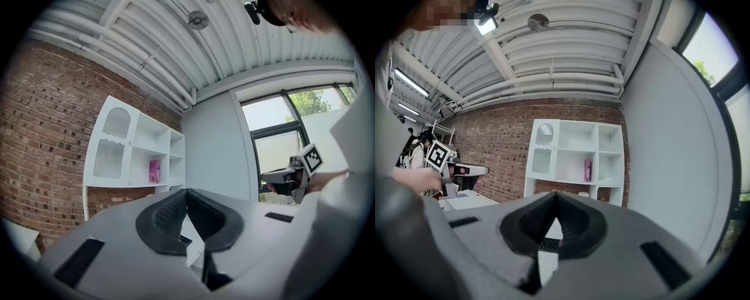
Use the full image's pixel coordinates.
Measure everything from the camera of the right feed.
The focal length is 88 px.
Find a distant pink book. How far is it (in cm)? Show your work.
Location: (587, 170)
Endpoints: (587, 159), (587, 182)
Size in pixels = 182 − 159 = 23 px
Real size ≈ 23.4 cm
Distance from the camera = focal length × real size / size in pixels = 88 × 23.4 / 23 = 89.5 cm
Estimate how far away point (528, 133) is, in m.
1.273
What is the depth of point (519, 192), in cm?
110.7
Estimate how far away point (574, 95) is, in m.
1.328
